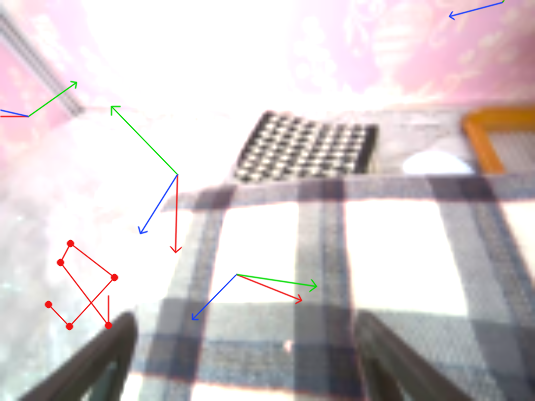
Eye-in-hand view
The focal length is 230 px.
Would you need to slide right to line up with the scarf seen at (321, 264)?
Yep.
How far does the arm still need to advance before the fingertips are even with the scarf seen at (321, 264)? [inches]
3.4 in.
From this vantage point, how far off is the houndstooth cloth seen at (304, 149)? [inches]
15.3 in.
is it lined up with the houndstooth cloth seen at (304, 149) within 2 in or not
Nope.
